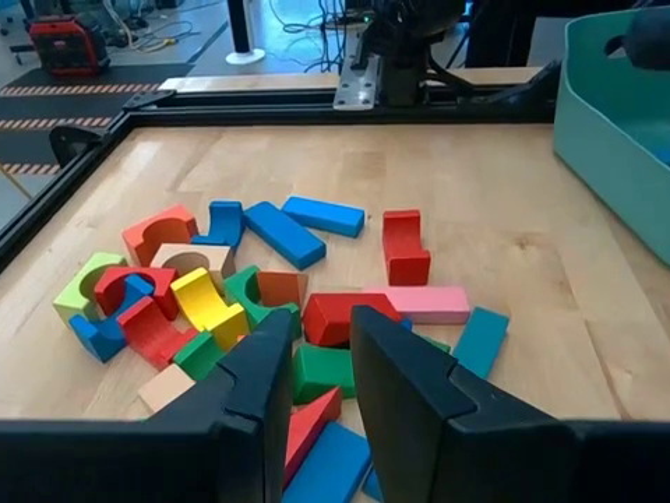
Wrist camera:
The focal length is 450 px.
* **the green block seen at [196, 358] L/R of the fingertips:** left
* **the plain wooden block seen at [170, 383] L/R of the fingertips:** left
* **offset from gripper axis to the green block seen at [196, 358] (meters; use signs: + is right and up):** -0.065, -0.108
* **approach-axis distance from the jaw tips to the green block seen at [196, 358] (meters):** 0.158
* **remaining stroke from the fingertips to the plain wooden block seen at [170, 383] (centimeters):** 13.7
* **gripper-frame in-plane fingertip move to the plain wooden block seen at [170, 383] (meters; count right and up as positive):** -0.077, -0.112
